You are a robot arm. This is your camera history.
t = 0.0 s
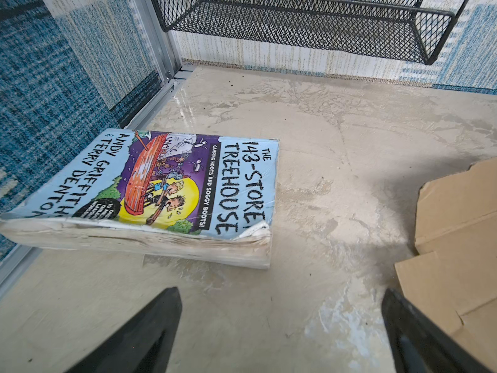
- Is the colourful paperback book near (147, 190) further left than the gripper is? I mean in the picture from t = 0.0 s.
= Yes.
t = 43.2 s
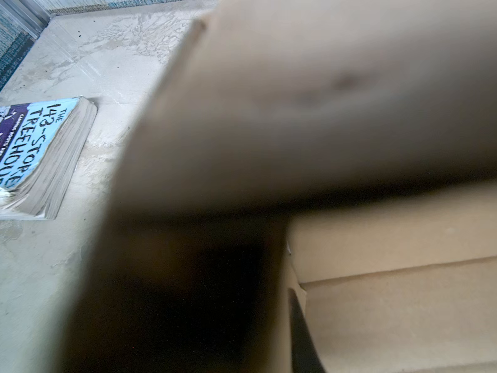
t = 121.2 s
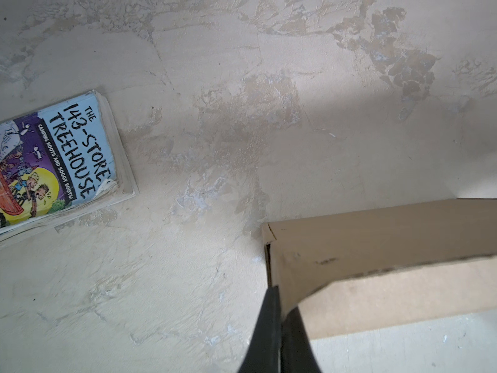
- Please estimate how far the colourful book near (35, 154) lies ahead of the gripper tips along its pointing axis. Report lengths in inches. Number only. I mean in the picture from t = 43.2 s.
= 5.2
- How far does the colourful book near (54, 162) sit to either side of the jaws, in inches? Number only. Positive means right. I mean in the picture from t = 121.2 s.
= -9.9
